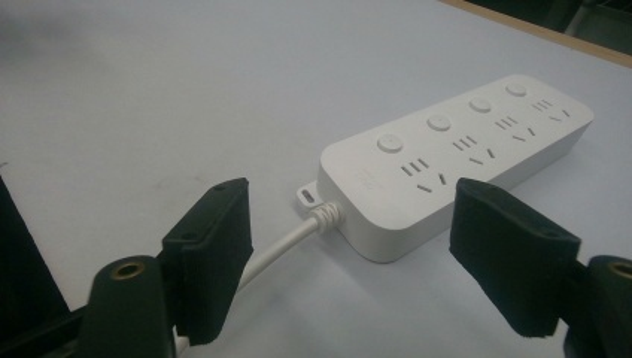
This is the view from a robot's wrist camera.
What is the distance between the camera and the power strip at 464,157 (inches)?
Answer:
about 7.3 in
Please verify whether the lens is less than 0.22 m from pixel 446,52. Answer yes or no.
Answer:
no
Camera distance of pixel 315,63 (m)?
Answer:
about 0.311 m
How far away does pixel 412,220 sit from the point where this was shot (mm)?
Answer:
about 153 mm
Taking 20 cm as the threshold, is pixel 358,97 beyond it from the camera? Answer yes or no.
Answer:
yes
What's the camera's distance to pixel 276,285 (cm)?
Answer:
about 16.1 cm
